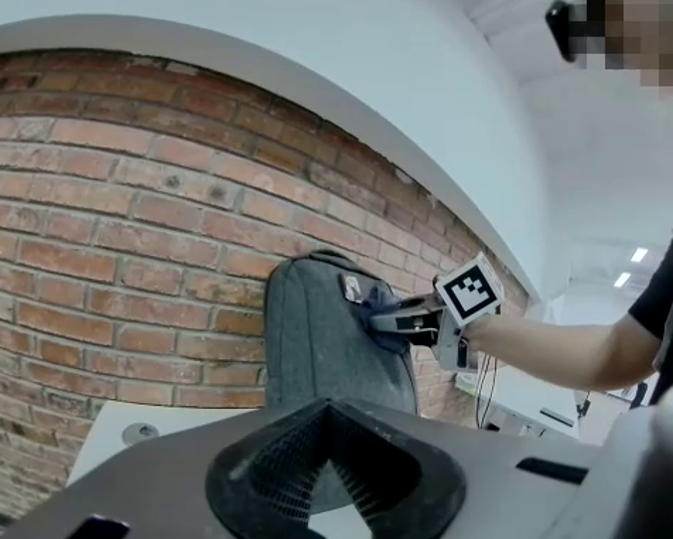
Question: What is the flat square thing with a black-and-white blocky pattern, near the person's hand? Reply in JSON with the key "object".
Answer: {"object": "fiducial marker"}

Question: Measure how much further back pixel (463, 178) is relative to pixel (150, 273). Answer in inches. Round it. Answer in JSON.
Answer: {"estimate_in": 9}

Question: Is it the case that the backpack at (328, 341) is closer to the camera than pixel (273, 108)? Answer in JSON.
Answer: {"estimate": true}

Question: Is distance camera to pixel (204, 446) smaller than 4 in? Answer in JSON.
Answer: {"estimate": true}

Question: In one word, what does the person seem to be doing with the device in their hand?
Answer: Gripping

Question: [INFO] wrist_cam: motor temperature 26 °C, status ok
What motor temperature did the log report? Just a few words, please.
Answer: 26 °C

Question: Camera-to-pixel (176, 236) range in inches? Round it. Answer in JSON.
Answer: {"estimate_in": 13}

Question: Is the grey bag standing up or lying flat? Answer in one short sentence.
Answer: It is standing upright against the brick wall.

